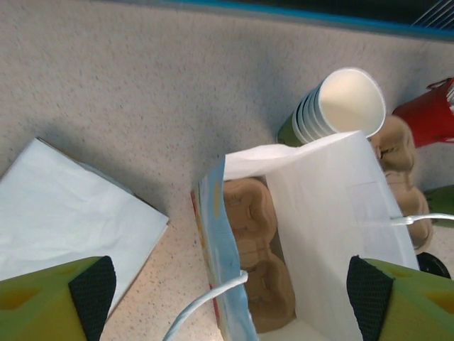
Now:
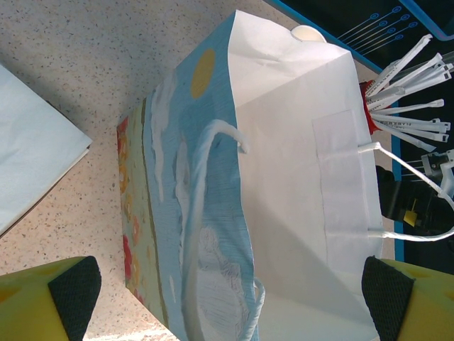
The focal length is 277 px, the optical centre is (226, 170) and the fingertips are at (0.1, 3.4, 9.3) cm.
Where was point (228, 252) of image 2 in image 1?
out of view
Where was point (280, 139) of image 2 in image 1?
[323, 200]
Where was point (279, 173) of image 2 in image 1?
[329, 231]
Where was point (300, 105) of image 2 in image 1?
[332, 172]
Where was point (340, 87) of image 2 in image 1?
[362, 161]
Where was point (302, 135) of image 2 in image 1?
[340, 199]
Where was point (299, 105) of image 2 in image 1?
[332, 172]
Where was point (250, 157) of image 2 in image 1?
[303, 211]
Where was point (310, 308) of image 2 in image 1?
out of view
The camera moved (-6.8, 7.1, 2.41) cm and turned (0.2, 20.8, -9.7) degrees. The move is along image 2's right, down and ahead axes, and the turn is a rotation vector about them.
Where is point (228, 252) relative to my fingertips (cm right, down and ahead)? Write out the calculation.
In image 1: out of view, so can't triangulate
Depth by eye ≈ 14.9 cm
Right of the camera = (x - centre x) · depth / focal length = (228 - 226) · 14.9 / 277 = 0.1 cm
Down from the camera = (y - centre y) · depth / focal length = (252 - 170) · 14.9 / 277 = 4.4 cm
Offset = (right, down, depth) - fingertips = (0.1, 4.4, 14.9) - (0.1, 3.4, 9.3) = (0.0, 1.0, 5.6) cm
Between the fingers? no
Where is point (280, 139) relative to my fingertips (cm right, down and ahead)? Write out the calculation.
In image 1: (323, 200)
Lens distortion: small
With the camera's turn undone = (323, 200) rotated by (-0.2, -20.8, 9.7) degrees = (213, 206)
Shift in x = 213 - 280 = -67 px
Pixels from centre = 213 - 226 = -13 px
Depth = (focal length · move right - pixels from centre · move ahead) / shift = (277 · (-6.8) - (-13) · 2.41) / (-67) = (-1883.6 - (-31.33)) / (-67) = -1852.27 / (-67) = 27.6 cm
Right of the camera = (x - centre x) · depth / focal length = (280 - 226) · 27.6 / 277 = 5.4 cm
Down from the camera = (y - centre y) · depth / focal length = (139 - 170) · 27.6 / 277 = -3.1 cm
Offset = (right, down, depth) - fingertips = (5.4, -3.1, 27.6) - (0.1, 3.4, 9.3) = (5.3, -6.5, 18.3) cm
Between the fingers? no
